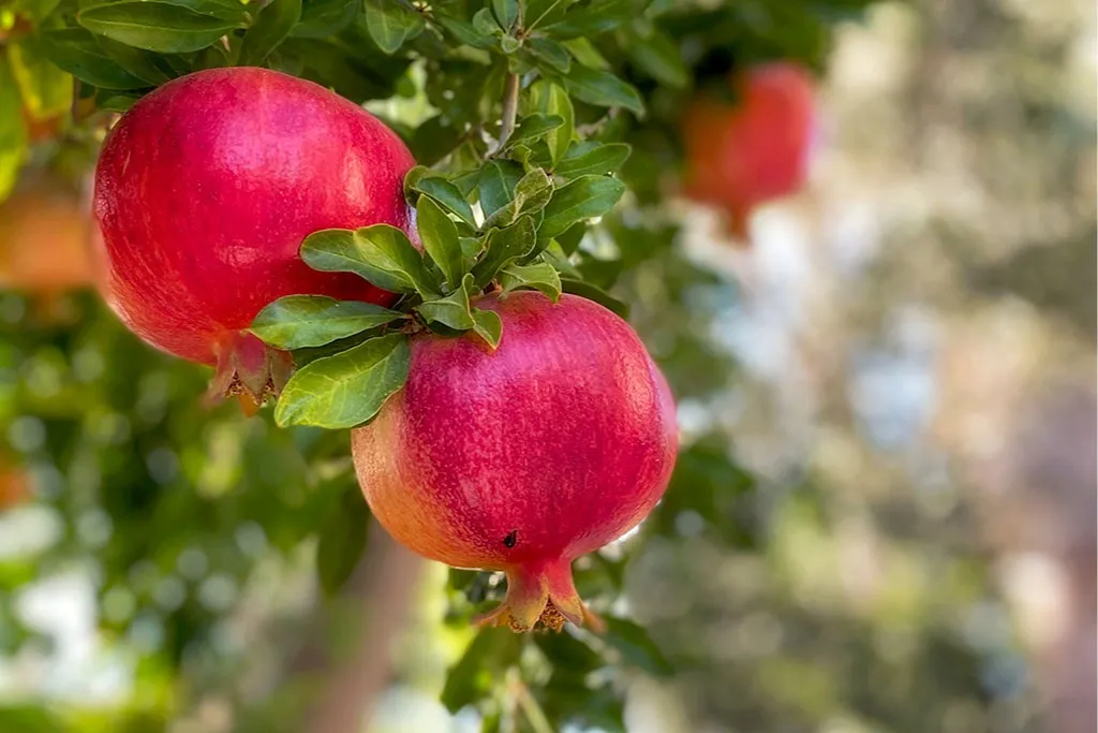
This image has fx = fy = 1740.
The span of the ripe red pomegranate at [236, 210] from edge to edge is 9.0 cm.
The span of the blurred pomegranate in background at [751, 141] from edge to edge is 7.4 cm.
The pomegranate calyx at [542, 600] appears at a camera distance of 49.0 cm.
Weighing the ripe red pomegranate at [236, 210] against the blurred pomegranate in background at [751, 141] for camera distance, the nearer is the ripe red pomegranate.
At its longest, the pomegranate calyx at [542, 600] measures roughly 3.6 cm.
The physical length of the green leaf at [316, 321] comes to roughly 4.1 cm.
